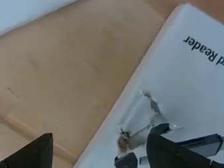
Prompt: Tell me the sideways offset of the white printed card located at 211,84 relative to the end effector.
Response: It comes to 2.0in to the right.

